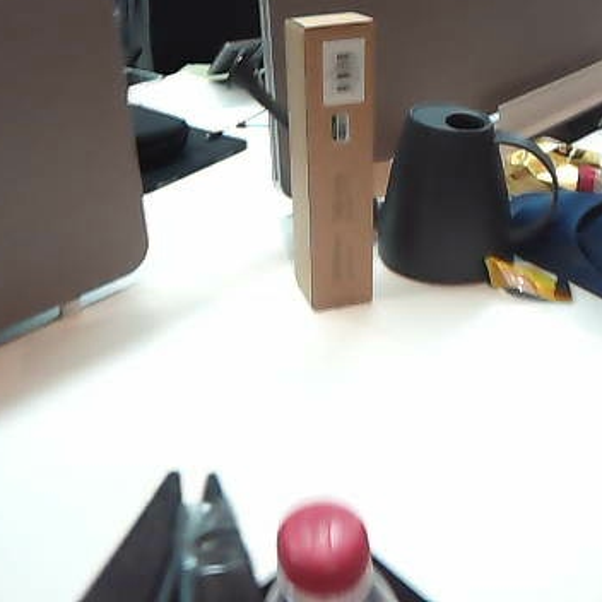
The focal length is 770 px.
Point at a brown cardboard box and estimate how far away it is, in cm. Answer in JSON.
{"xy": [330, 47], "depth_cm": 68.9}
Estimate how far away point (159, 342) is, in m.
0.763
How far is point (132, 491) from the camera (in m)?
0.590
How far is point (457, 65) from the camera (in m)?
1.104
